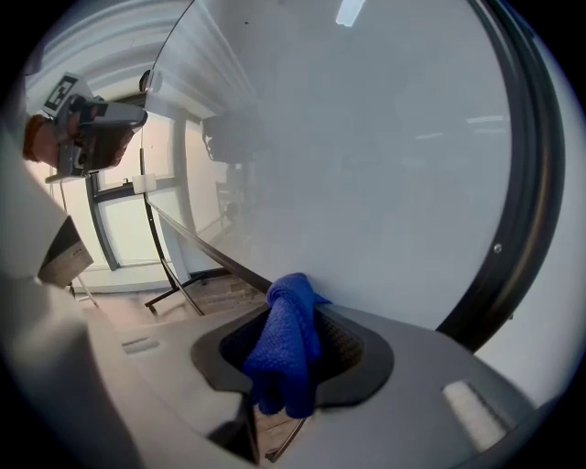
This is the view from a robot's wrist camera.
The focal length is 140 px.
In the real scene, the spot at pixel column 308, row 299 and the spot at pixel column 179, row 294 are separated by 143.0 centimetres, point to point.
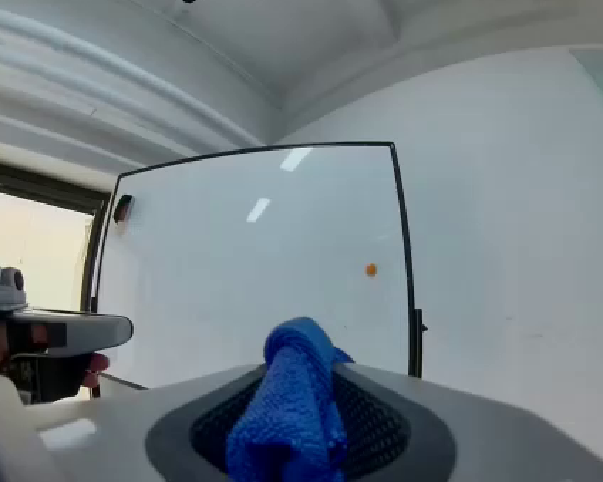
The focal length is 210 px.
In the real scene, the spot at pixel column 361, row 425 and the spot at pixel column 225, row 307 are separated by 65.4 centimetres, point to point.
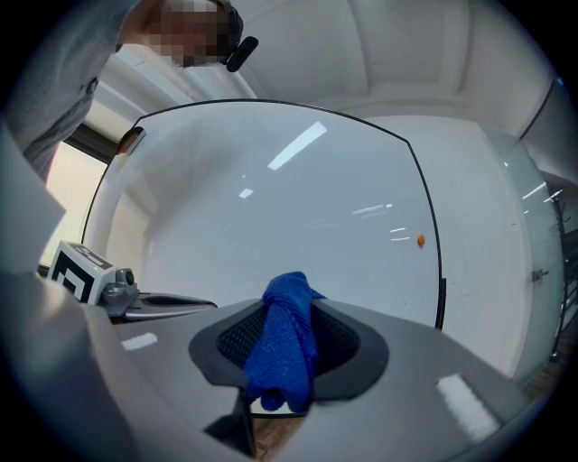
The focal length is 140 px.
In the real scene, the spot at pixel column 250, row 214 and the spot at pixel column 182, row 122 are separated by 42.5 centimetres, point to point.
